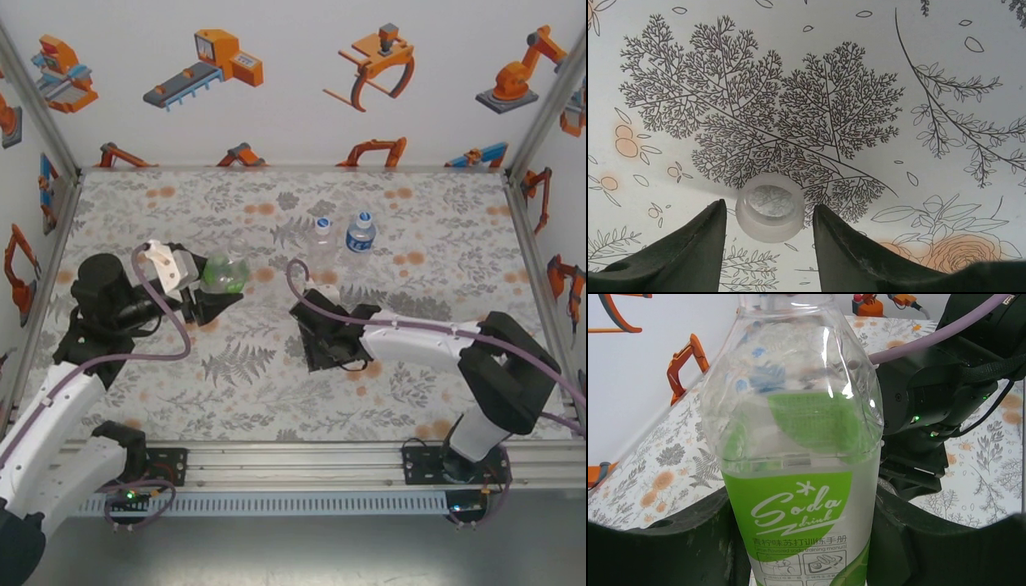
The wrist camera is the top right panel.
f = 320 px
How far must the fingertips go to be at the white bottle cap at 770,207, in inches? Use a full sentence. The separation between the fingertips and the white bottle cap at 770,207 measures 0.1 inches.
